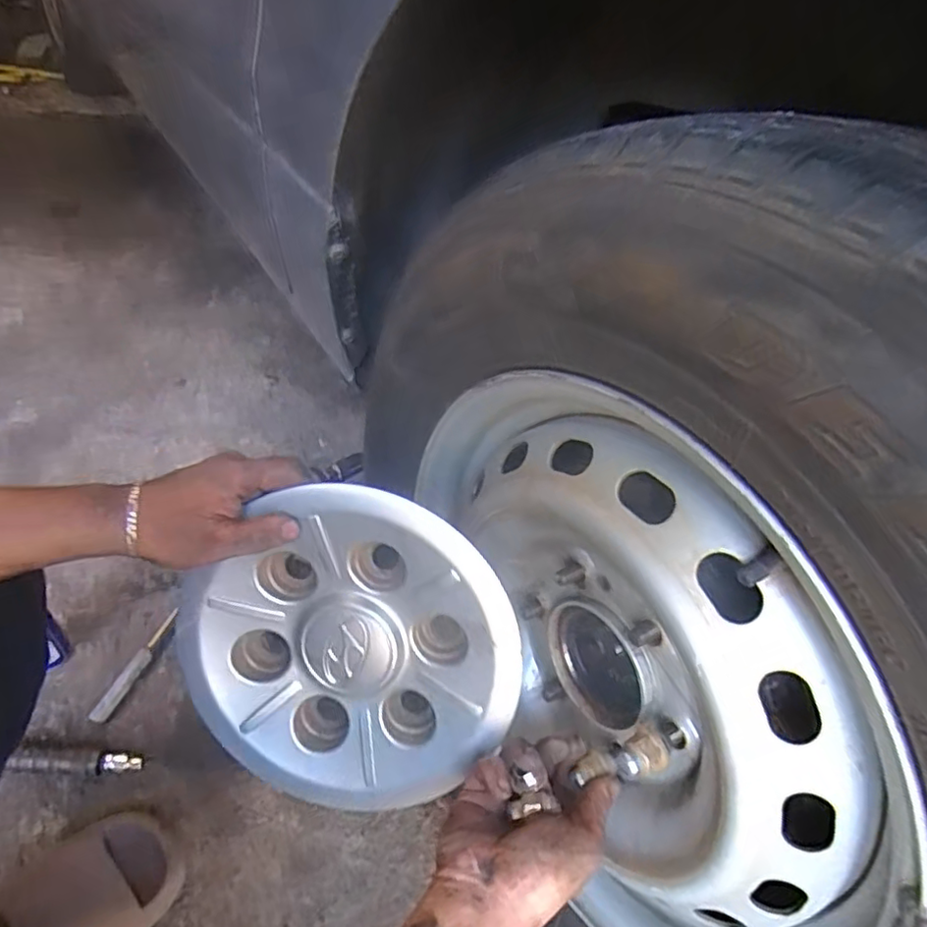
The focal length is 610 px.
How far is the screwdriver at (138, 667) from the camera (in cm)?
79.1
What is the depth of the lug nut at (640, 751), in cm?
37.7
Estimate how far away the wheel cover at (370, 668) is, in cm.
45.7
